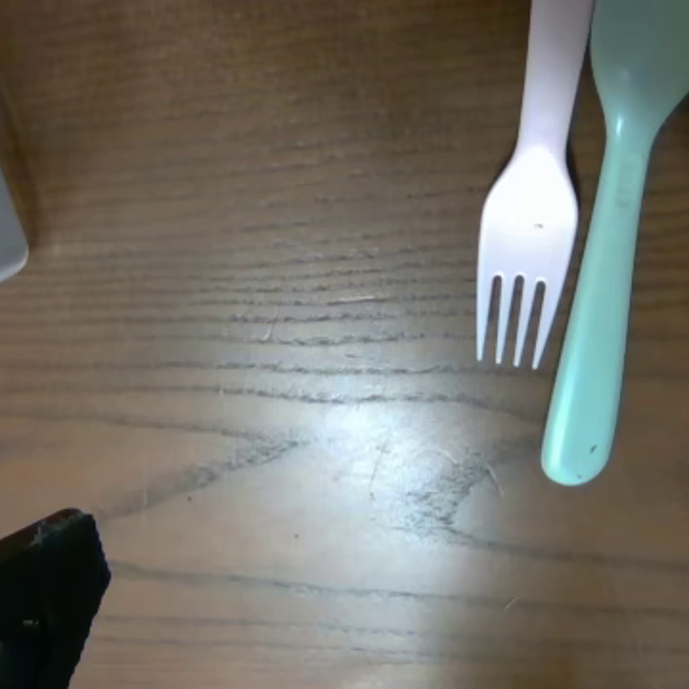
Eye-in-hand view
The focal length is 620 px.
Along the tool axis, the mint spoon sits beyond the tool tip by 0.10 m.
To center on the mint spoon, the arm must translate right.
Depth aside, aligning with the white fork needs a move of 0.04 m right and 0.03 m up.
Depth-wise, along the approach, the white fork lies in front of the fingers by 0.09 m.
